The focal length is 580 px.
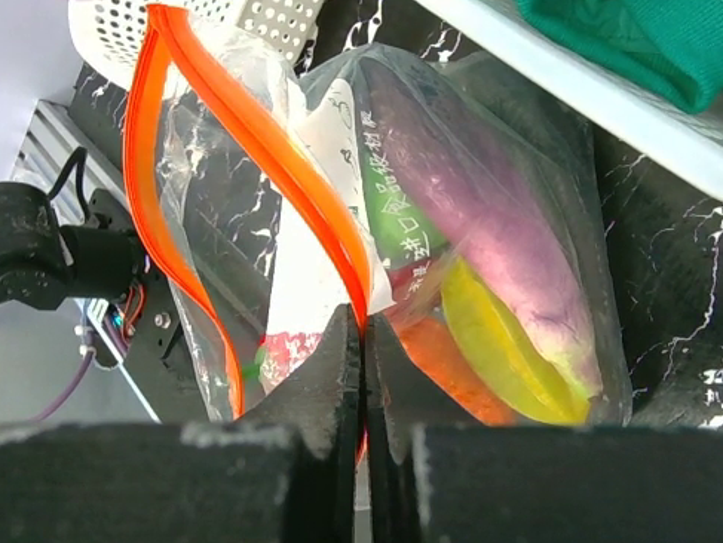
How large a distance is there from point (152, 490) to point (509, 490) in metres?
0.020

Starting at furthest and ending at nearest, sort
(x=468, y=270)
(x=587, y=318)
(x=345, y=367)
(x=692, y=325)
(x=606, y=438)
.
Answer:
(x=692, y=325) → (x=587, y=318) → (x=468, y=270) → (x=345, y=367) → (x=606, y=438)

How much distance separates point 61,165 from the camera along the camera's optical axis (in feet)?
2.140

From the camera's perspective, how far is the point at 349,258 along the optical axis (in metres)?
0.126

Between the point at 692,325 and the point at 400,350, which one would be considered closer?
the point at 400,350

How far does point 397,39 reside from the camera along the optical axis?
37.8cm

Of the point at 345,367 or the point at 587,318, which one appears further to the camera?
the point at 587,318

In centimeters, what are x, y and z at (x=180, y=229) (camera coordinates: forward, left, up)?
(20.5, 6.4, 1.5)

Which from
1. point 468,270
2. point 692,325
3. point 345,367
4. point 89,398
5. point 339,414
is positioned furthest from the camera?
point 89,398

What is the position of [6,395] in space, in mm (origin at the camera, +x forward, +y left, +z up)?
(682, 412, -144)

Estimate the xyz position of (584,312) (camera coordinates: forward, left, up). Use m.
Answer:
(0.236, -0.091, -0.017)

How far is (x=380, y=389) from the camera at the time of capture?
9.4 centimetres

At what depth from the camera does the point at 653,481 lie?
3.3cm

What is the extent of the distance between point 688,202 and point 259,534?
288mm

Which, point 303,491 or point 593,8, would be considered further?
point 593,8

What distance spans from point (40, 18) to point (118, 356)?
39.8 centimetres

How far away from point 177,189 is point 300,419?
0.141m

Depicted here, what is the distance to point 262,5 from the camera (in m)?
0.364

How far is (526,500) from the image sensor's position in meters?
0.032

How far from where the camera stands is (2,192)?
438 millimetres

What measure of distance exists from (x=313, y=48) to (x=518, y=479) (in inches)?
17.04

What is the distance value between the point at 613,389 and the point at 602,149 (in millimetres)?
122

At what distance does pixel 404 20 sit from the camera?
14.80 inches
